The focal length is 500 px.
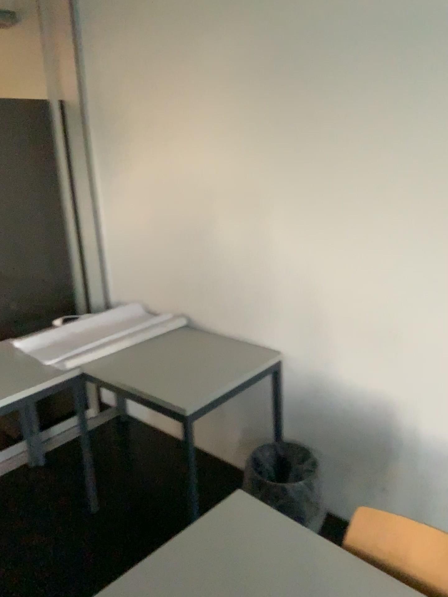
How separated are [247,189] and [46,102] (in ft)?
4.66

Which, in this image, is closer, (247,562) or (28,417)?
(247,562)

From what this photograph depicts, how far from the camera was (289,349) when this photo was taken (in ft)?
7.14

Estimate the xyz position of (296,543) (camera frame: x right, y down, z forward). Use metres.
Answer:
(0.17, 0.57, 1.14)

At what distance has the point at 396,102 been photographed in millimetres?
1624

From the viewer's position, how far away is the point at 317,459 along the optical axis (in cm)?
221

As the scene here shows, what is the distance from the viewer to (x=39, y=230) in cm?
283

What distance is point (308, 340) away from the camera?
2.10 m

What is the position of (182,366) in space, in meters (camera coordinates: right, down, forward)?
(-0.17, 0.31, 2.09)

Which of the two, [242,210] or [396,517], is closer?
[396,517]

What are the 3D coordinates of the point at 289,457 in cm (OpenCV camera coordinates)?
(30, 74, 224)

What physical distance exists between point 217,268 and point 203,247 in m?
0.12

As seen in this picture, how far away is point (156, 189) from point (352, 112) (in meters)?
1.10

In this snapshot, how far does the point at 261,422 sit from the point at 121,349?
29.8 inches

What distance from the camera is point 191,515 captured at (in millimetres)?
2141

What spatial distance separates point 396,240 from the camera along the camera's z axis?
1737 millimetres

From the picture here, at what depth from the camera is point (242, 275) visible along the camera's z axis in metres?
2.26

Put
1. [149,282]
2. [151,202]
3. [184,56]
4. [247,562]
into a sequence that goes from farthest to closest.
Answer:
[149,282], [151,202], [184,56], [247,562]

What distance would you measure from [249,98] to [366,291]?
2.93 feet

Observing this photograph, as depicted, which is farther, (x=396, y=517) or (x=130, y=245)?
(x=130, y=245)

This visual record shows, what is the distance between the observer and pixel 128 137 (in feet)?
8.35

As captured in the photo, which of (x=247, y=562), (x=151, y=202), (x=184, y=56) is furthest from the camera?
(x=151, y=202)

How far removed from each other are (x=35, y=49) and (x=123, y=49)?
82cm
